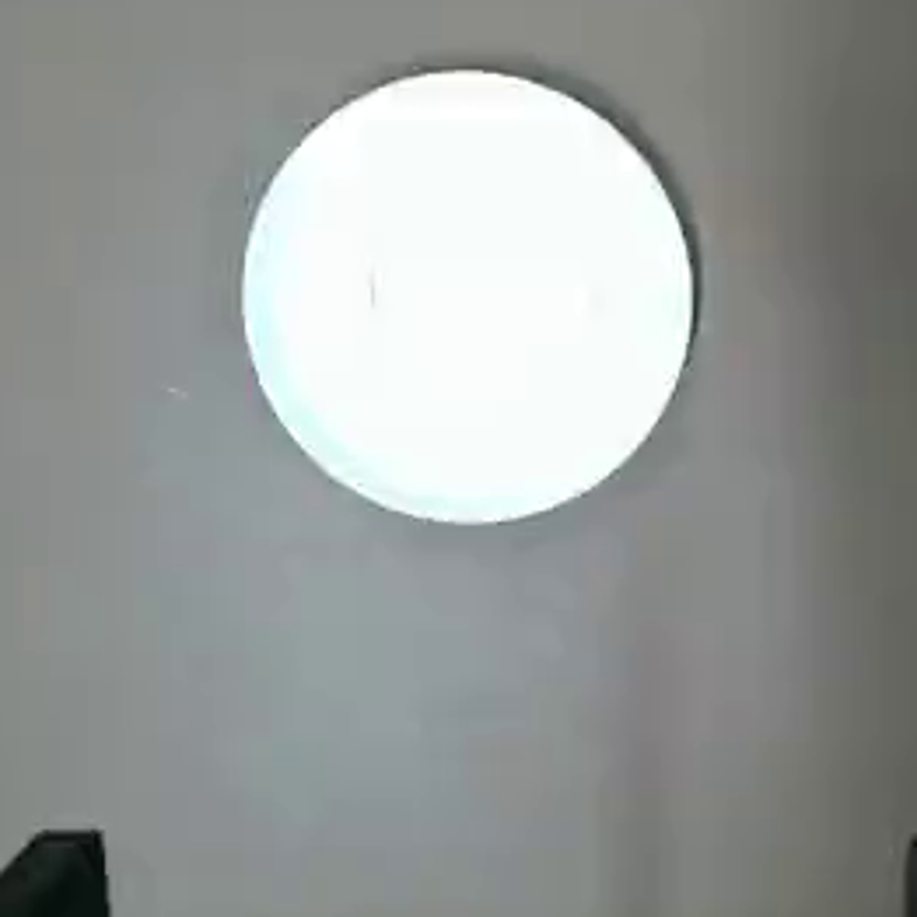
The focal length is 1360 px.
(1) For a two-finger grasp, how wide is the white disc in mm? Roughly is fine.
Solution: 188 millimetres
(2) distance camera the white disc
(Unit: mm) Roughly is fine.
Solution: 570 millimetres
